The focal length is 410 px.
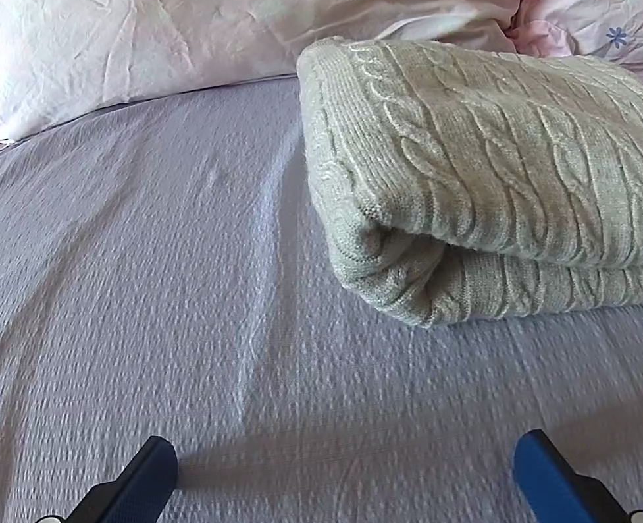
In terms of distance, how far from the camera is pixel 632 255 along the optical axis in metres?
0.12

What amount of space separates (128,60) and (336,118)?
0.798 ft

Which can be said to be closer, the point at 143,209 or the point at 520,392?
the point at 520,392

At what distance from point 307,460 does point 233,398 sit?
1.18 inches

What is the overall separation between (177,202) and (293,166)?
0.06 metres

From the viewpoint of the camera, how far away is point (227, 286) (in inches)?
5.87

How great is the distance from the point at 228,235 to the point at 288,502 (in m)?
0.11

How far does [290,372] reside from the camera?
0.404ft

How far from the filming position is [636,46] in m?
0.28

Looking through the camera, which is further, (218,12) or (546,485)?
(218,12)

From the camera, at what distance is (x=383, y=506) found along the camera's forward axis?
9.3 cm

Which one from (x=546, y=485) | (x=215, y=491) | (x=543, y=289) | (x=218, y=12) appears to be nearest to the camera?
(x=546, y=485)

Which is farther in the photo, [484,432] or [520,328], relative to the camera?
[520,328]

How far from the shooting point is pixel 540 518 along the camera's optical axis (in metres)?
0.08

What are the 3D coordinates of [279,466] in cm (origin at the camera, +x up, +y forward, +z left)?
(-5.6, 10.2, 1.2)

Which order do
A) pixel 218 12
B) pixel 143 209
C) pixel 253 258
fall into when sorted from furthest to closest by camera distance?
pixel 218 12, pixel 143 209, pixel 253 258

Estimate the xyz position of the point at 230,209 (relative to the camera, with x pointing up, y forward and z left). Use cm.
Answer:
(2.4, 18.2, 4.2)

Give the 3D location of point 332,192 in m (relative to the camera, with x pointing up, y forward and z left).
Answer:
(0.018, 0.108, -0.003)

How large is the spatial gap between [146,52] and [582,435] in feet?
1.15

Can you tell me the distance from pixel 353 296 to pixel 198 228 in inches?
3.03

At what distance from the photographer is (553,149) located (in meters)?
0.12

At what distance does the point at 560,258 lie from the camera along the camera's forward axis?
0.388ft

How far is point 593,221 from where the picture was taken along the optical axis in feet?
0.37
